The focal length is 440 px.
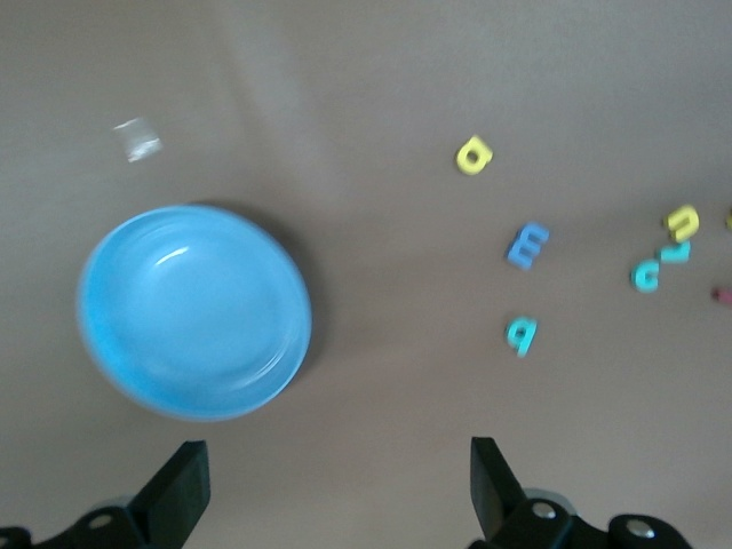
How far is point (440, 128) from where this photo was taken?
367 millimetres

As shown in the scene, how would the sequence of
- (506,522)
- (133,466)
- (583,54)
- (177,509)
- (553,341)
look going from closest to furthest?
(506,522), (177,509), (583,54), (553,341), (133,466)

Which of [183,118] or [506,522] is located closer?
[506,522]

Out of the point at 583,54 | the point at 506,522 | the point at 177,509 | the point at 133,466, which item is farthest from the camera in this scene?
the point at 133,466

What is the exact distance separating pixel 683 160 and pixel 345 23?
30.6 centimetres

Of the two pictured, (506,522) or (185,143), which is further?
(185,143)

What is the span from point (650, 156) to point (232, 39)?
1.177 feet

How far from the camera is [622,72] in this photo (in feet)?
1.171

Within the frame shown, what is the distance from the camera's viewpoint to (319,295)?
16.04 inches

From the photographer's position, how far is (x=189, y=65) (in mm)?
350

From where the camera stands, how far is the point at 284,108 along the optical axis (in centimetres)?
36.0

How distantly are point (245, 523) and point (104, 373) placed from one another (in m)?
0.221

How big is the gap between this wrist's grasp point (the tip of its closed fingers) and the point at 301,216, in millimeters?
255

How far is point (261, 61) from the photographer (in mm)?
350

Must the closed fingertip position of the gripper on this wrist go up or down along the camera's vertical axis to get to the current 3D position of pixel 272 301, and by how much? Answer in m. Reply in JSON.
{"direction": "up", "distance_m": 0.042}

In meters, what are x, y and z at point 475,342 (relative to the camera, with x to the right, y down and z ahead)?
(0.101, 0.060, 0.424)

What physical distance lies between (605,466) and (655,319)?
169 millimetres

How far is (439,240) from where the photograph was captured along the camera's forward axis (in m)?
0.395

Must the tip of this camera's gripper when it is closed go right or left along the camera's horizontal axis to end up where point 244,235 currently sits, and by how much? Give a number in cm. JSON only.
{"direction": "left", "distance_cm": 9.7}

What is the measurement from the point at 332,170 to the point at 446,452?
0.306 m

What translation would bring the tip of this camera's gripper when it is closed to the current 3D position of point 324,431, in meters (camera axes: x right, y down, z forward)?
(-0.036, 0.092, 0.285)

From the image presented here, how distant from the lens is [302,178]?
1.236ft

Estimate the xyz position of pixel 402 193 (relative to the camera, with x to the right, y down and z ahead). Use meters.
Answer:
(0.028, -0.074, 0.382)

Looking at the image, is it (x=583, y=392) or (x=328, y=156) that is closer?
(x=328, y=156)

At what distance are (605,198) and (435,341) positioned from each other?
0.649 ft

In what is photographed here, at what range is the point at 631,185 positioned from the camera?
0.383 metres

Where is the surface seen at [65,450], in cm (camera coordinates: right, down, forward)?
(-31.2, 17.5, 45.1)
